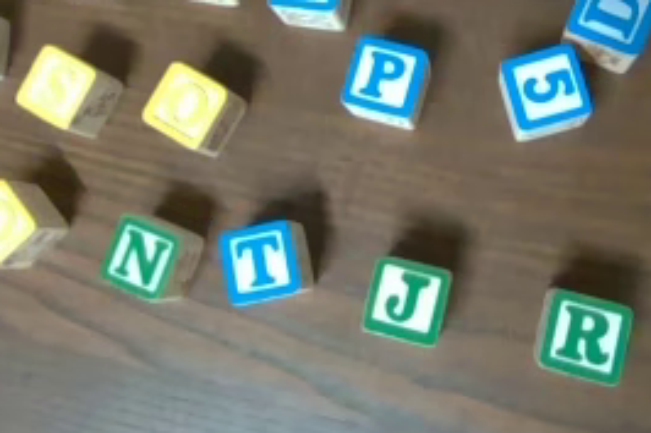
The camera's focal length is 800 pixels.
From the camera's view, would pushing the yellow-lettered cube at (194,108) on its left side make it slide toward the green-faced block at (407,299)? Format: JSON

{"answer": "yes"}

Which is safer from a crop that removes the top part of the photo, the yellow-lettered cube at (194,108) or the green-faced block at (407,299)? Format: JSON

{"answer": "the green-faced block"}

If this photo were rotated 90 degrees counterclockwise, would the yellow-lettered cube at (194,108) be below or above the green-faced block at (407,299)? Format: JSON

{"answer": "below"}

